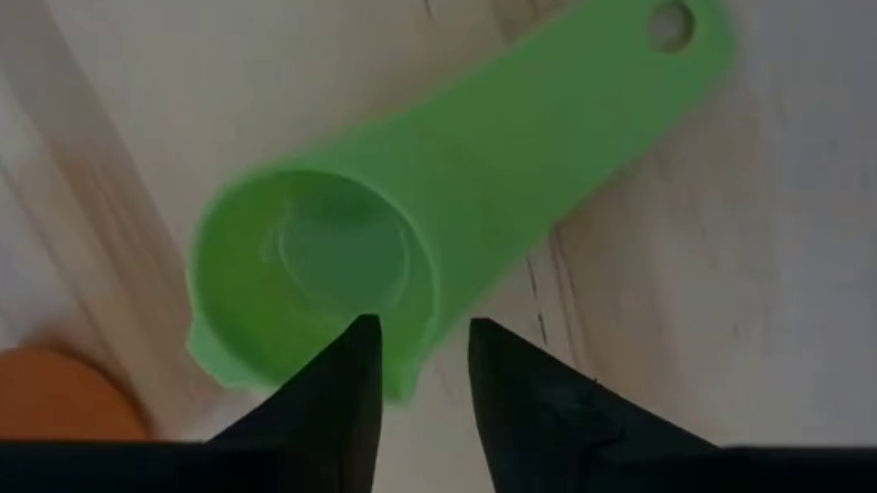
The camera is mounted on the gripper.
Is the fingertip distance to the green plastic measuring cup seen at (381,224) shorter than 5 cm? yes
